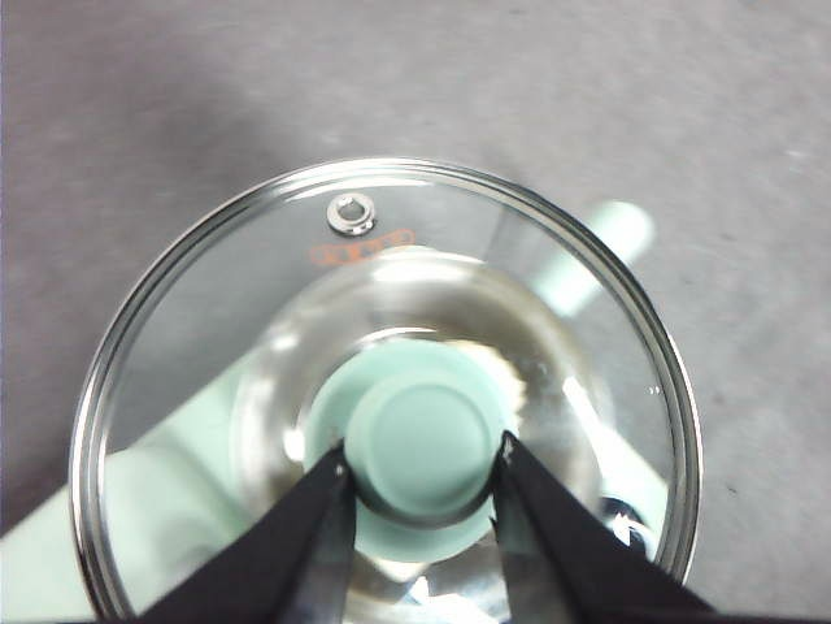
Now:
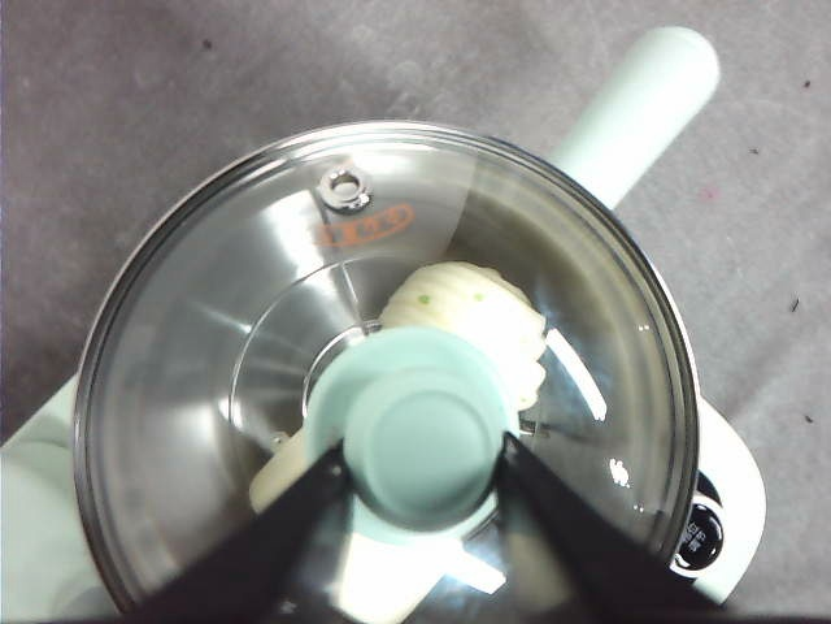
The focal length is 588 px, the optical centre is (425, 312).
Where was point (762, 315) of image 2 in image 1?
[695, 404]
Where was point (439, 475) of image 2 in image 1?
moved
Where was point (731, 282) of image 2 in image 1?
hidden
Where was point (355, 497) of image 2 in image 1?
moved
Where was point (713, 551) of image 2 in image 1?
hidden
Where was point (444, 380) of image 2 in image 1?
moved
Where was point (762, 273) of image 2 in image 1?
[694, 372]
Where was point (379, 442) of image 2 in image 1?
moved
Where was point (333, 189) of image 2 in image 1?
moved
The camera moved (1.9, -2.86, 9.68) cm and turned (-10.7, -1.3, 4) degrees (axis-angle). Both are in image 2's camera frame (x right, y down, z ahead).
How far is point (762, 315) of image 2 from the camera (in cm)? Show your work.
Same point in image 1: (695, 404)
Lens distortion: small
Corrected for the turn = (695, 404) rotated by (10.7, 1.3, -4) degrees = (711, 274)
Shift in x = 711 - 762 = -51 px
Pixels from centre = 711 - 425 = 286 px
Depth = (focal length * move right - pixels from centre * move ahead) / shift = (588 * 1.9 - 286 * 9.68) / (-51) = (1117.2 - 2768.48) / (-51) = -1651.28 / (-51) = 32.4 cm
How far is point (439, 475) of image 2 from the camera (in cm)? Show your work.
Same point in image 1: it moved, so can't triangulate
Estimated depth ≈ 10.6 cm
